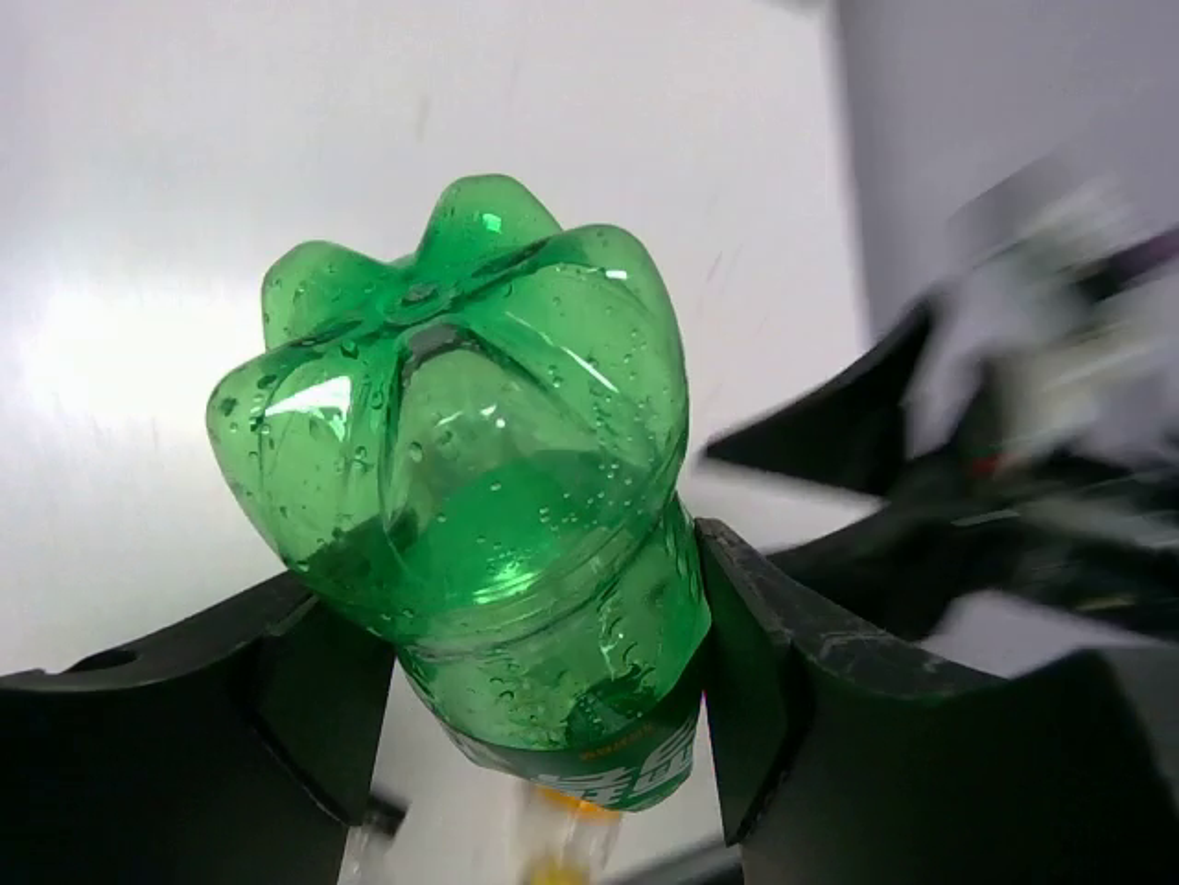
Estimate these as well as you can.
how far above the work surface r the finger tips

0.266 meters

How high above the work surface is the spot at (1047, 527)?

0.279 meters

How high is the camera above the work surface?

0.399 meters

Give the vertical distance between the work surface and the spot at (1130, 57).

0.186 meters

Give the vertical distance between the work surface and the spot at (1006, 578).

0.266 meters

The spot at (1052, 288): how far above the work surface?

0.301 meters

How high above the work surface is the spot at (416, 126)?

0.000 meters

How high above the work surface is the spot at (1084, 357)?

0.300 meters

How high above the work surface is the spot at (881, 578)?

0.259 meters

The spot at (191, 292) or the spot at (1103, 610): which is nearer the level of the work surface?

The spot at (191, 292)

